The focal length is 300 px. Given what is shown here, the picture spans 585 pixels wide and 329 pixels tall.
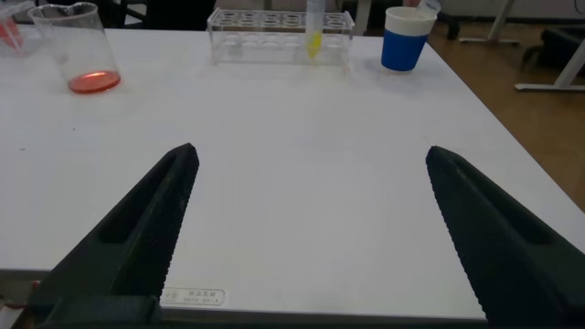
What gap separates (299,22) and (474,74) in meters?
2.217

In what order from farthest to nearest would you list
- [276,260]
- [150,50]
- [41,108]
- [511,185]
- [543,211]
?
[150,50] > [41,108] > [511,185] > [543,211] > [276,260]

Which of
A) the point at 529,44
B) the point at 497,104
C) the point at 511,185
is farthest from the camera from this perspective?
the point at 529,44

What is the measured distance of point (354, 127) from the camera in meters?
0.390

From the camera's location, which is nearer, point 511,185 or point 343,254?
point 343,254

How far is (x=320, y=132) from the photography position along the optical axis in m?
0.382

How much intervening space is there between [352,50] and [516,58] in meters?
2.660

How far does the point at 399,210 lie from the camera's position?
29.1 cm

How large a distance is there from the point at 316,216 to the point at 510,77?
259.2 centimetres

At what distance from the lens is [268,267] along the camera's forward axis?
9.59 inches

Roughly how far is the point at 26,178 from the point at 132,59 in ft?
0.993

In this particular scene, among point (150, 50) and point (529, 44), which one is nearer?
point (150, 50)

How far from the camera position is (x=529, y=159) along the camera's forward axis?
0.349 metres

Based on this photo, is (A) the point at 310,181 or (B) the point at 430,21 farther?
(B) the point at 430,21

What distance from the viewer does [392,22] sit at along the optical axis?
457 millimetres

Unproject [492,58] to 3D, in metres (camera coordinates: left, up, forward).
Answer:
(-1.663, 0.896, 2.415)

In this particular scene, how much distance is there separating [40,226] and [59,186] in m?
0.049

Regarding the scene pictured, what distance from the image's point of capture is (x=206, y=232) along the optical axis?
0.873 ft

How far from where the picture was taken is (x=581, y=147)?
1575 millimetres

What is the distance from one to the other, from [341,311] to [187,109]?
326 millimetres

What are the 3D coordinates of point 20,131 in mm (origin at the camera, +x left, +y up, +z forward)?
(336, 46, 366)

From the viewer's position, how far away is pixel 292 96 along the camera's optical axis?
446 millimetres

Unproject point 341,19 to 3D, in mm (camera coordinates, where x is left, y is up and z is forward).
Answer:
(-91, 264, 525)
